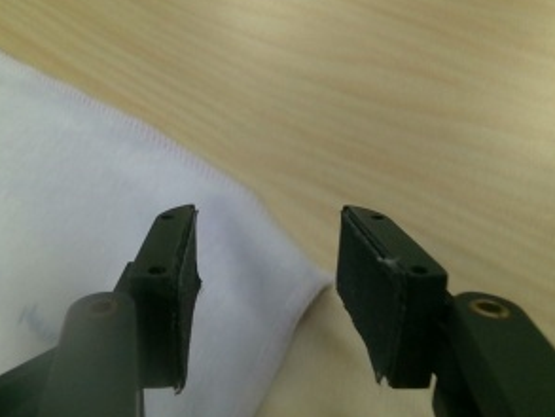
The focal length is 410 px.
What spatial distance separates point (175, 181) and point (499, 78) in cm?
14.1

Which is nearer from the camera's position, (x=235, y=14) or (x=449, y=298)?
(x=449, y=298)

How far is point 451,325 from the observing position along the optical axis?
0.07 metres

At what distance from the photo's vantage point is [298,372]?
0.12 m

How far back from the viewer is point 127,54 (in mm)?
192

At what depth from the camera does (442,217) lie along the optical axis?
0.495 ft

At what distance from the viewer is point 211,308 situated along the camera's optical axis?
133 mm

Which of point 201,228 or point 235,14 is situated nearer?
point 201,228

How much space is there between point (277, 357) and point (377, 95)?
0.375ft

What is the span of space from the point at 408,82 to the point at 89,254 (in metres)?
0.15

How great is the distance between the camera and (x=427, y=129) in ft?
0.56

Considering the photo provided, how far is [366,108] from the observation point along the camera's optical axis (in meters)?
0.17

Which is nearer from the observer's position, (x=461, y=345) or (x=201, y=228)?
(x=461, y=345)

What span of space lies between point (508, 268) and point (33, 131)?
0.626 feet

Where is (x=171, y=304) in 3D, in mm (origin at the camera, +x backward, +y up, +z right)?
(-70, -17, -19)

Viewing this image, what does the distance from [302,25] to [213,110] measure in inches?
2.57

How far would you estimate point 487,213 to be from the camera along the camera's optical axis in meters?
0.15

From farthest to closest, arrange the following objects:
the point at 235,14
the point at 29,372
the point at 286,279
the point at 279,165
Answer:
1. the point at 235,14
2. the point at 279,165
3. the point at 286,279
4. the point at 29,372

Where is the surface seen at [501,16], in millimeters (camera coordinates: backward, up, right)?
(-202, 89, 102)

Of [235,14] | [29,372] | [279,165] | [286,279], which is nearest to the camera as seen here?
[29,372]

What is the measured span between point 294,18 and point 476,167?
11.0 centimetres

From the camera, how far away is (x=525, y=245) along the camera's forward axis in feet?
0.48

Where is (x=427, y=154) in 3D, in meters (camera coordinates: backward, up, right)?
(-0.164, 0.021, 0.056)
